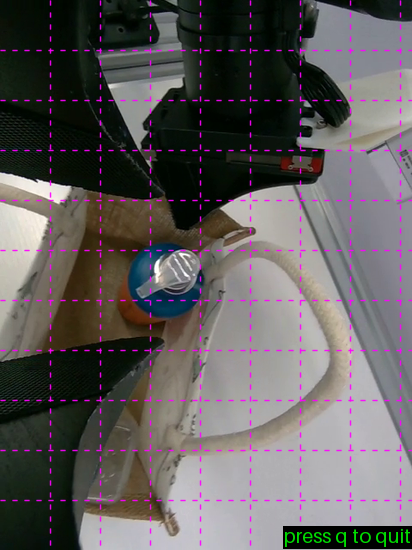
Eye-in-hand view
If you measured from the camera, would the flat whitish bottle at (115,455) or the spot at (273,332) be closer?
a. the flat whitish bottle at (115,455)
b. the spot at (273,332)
a. the flat whitish bottle at (115,455)
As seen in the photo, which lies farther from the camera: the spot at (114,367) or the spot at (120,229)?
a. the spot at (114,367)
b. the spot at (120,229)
b. the spot at (120,229)
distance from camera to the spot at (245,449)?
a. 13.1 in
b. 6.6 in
b. 6.6 in
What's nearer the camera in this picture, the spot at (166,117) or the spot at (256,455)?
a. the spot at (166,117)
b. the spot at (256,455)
a. the spot at (166,117)
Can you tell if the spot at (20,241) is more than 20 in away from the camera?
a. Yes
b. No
b. No
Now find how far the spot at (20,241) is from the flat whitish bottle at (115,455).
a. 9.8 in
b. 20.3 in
a. 9.8 in
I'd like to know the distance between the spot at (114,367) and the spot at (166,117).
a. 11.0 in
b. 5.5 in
b. 5.5 in
